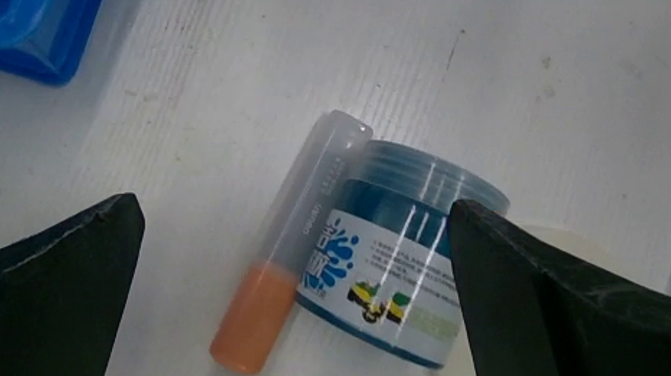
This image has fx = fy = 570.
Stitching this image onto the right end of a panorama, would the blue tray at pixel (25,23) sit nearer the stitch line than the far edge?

yes

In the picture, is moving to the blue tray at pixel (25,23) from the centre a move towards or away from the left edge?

towards

